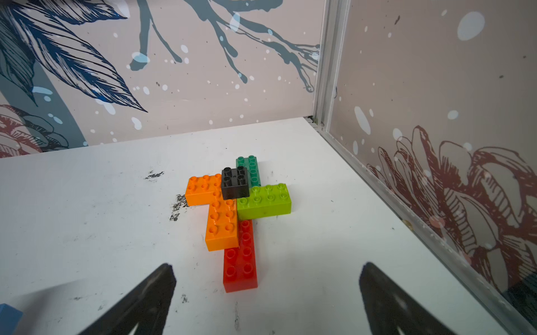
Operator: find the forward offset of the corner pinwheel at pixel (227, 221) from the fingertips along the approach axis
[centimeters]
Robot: 9.3 cm
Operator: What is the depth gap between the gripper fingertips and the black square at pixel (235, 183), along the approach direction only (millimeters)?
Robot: 129 mm
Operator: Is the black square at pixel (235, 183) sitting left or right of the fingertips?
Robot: Left
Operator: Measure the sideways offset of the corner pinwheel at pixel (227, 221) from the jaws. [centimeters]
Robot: 4.4 cm to the left
